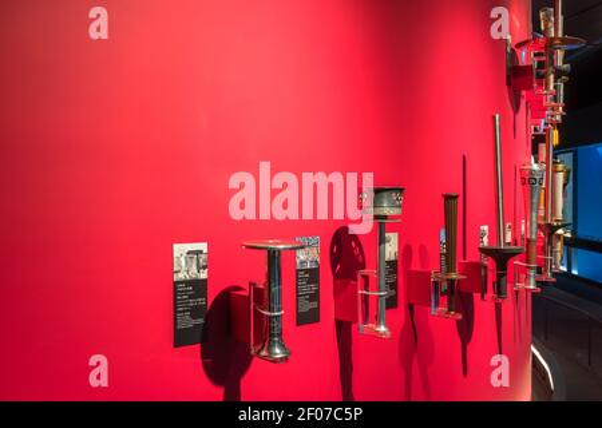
the torch with disc base near x=500, y=248 actual length: 0.65 meters.
approx. length of the cylindrical torch shaft near x=499, y=182: 0.48 meters.
